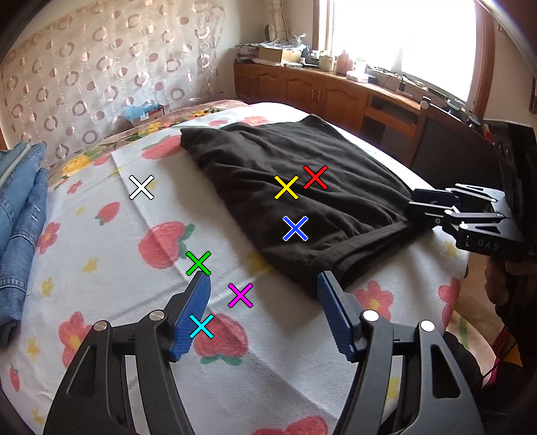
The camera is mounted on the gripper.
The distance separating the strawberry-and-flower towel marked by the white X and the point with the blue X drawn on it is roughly 0.178 metres.
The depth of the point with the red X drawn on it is 0.195 metres.
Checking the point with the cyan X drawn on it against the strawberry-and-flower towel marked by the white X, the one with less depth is the point with the cyan X drawn on it.
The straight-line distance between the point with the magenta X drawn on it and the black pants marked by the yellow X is 0.101 metres.
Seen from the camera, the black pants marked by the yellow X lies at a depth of 0.182 metres.
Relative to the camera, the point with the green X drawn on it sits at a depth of 0.149 metres.
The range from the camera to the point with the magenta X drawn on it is 0.133 metres.
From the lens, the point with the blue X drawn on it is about 0.156 metres away.
